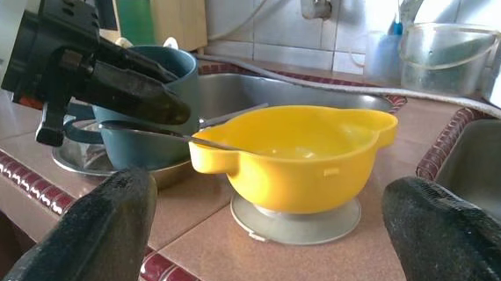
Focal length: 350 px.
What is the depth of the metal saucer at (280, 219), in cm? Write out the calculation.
True span ≈ 8.5 cm
Opposite edges: (234, 218), (357, 223)
Apparent span = √((357 − 234)² + (223 − 218)²) = 123 px
Depth = focal length × true span / apparent span = 350 × 8.5 / 123 = 24.2 cm
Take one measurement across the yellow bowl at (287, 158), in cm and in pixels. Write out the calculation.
True span ≈ 11.4 cm
Opposite edges: (191, 152), (373, 164)
Apparent span = √((373 − 191)² + (164 − 152)²) = 182 px
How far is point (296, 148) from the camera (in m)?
0.287
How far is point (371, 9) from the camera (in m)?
0.610
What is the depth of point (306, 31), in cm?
69.6
